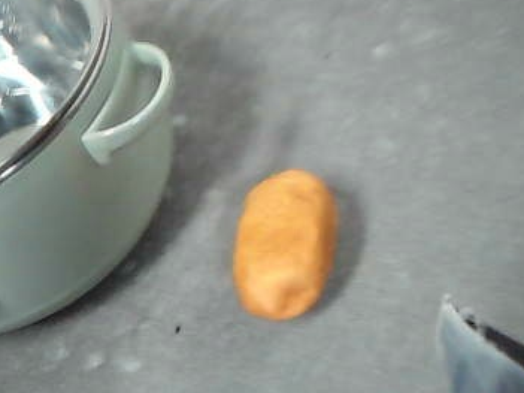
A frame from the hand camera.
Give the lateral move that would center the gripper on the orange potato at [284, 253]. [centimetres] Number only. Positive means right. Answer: +3.5
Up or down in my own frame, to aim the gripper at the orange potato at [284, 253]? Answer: down
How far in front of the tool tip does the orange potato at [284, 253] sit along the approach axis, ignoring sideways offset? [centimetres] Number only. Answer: 21.0
